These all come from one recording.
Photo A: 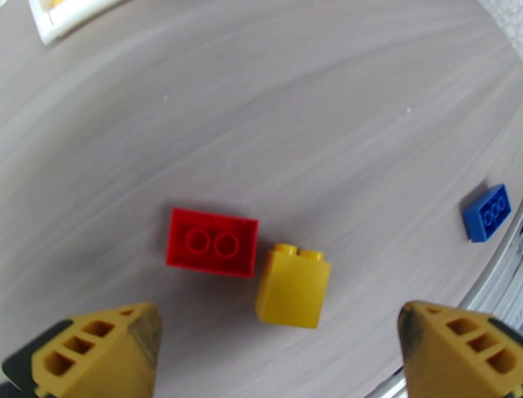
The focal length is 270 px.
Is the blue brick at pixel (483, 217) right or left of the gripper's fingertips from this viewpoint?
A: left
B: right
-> B
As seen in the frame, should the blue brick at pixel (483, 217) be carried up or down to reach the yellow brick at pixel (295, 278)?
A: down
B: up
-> A
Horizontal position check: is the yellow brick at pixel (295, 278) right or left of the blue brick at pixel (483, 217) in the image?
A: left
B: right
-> A
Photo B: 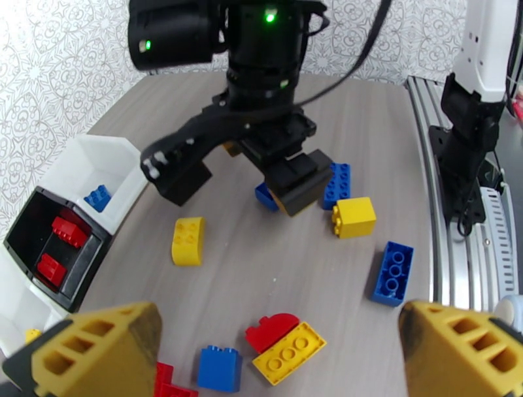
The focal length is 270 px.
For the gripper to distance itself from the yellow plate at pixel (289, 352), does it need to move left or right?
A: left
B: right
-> A
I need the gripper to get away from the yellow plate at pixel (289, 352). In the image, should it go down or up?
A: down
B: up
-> B
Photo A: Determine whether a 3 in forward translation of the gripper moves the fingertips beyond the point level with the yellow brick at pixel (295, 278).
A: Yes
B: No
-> A
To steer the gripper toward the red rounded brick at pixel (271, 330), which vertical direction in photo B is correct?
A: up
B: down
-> B
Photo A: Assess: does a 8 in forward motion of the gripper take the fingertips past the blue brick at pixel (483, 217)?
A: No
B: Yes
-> B
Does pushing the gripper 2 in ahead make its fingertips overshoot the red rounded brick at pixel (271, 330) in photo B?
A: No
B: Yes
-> A
